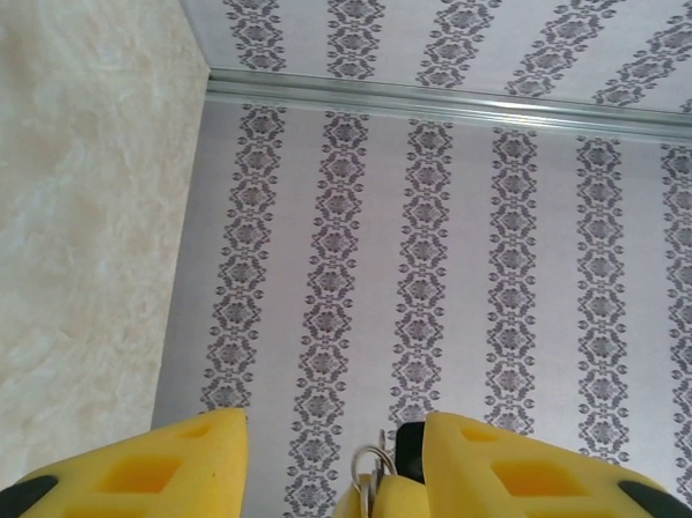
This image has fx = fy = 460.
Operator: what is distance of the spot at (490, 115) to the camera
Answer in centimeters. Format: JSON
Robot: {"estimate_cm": 72.4}
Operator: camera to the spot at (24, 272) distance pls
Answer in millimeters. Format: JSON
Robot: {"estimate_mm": 296}
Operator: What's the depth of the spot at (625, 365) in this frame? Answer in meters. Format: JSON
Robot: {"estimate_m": 0.662}
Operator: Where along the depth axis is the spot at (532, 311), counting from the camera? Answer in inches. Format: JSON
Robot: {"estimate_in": 26.6}
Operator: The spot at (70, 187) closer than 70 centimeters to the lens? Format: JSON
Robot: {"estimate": true}
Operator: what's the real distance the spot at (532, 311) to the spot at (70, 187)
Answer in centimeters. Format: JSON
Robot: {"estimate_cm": 60.5}
